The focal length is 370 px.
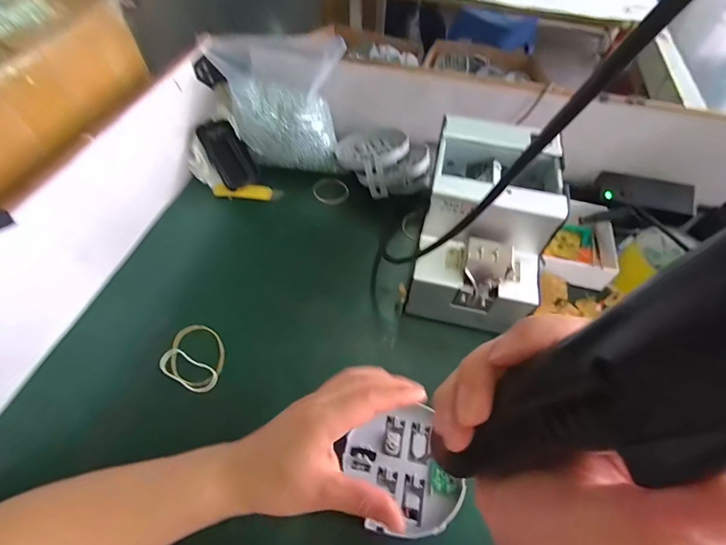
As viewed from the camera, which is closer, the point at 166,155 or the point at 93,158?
the point at 93,158

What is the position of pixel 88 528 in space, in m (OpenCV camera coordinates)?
(-0.195, 0.181, 0.259)

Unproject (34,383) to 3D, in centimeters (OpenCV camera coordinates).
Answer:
(-32.6, 11.0, 36.2)

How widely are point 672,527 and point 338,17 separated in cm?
149.2

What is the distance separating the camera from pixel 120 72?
0.510 meters

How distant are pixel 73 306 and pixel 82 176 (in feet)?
0.458

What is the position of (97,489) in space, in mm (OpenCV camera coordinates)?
(-195, 160, 269)

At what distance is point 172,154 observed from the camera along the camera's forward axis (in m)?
0.496

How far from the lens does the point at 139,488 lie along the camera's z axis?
275 mm

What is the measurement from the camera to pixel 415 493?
309 millimetres

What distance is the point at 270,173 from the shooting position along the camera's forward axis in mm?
544

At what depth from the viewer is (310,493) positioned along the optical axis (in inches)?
9.77

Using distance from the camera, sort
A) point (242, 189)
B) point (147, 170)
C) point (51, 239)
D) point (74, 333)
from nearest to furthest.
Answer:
1. point (51, 239)
2. point (74, 333)
3. point (147, 170)
4. point (242, 189)

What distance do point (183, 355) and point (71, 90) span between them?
1.181 feet

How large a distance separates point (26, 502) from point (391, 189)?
459mm

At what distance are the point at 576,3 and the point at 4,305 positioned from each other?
1.483 meters

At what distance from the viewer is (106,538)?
0.261 meters

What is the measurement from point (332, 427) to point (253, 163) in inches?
16.33

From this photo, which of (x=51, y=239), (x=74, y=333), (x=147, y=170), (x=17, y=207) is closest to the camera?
(x=17, y=207)

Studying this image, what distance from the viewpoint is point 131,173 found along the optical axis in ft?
1.441

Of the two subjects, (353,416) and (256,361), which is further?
(256,361)

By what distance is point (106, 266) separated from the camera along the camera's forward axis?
1.410ft

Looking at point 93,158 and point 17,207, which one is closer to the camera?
point 17,207
